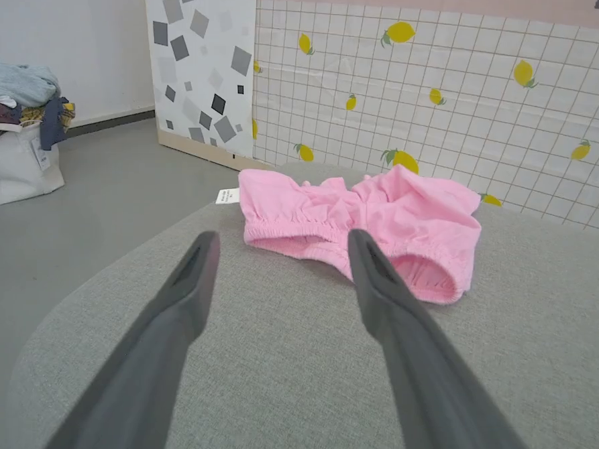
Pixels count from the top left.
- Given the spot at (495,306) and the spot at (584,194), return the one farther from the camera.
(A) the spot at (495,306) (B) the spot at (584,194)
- B
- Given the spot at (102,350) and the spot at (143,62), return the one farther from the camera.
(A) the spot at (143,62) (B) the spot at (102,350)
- A
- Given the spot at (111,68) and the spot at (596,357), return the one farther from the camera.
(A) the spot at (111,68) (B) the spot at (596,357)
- A
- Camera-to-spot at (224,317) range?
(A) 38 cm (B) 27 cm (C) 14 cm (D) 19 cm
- B
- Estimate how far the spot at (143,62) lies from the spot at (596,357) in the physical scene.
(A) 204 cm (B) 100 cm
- A
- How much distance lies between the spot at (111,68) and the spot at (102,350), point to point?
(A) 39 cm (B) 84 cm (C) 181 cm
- C
